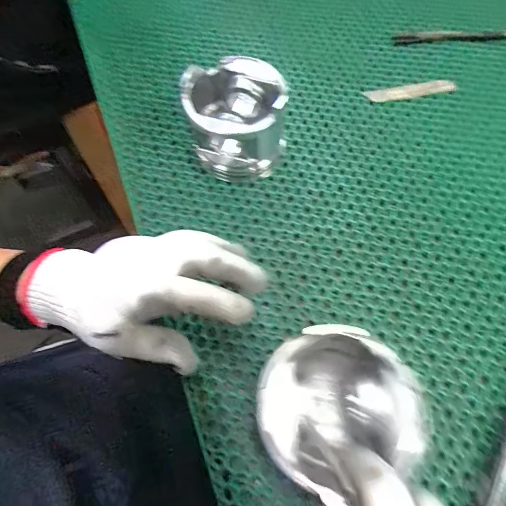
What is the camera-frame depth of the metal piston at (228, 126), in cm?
34.3
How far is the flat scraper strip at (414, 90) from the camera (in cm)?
40.6
